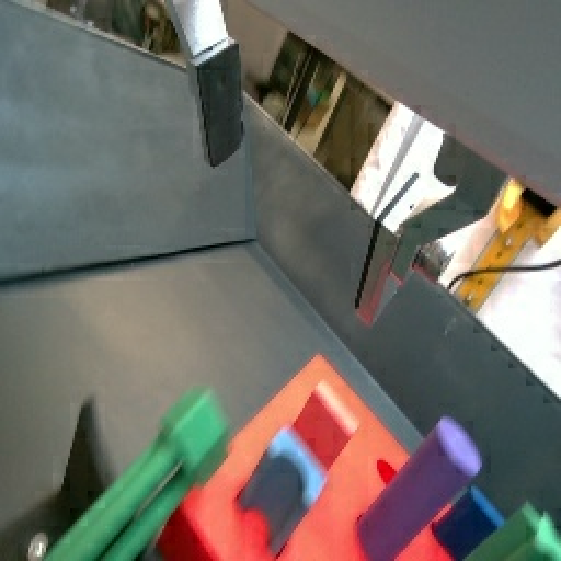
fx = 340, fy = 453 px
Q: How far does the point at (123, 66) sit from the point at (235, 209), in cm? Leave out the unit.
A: 23.0
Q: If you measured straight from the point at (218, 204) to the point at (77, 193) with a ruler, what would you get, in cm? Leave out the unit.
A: 22.2
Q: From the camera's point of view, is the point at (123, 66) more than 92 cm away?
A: Nope.
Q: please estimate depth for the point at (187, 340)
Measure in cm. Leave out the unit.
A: 39.0
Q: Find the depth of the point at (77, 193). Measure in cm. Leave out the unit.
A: 37.2
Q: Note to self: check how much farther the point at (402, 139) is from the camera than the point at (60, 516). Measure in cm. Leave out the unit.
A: 34.5
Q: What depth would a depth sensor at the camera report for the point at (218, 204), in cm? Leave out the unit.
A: 55.5
